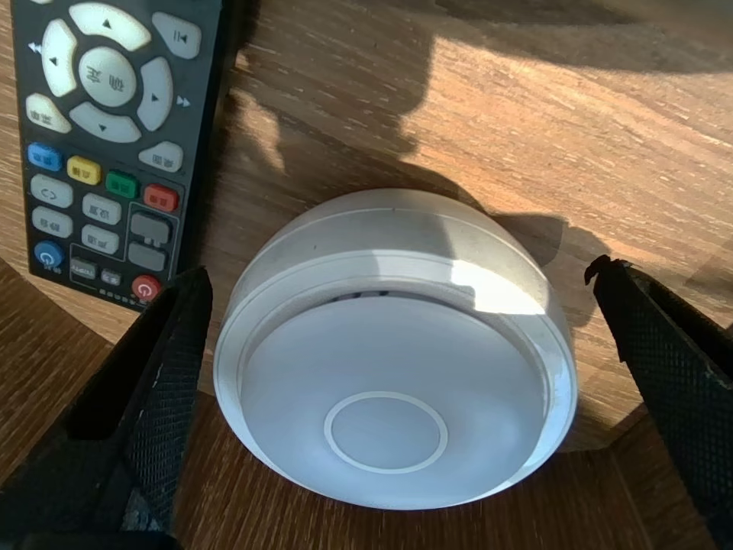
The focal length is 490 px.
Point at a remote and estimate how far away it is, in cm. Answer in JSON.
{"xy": [124, 62], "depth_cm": 12.1}
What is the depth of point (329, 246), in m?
0.100
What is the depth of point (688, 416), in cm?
8.0
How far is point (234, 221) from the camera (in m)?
0.156
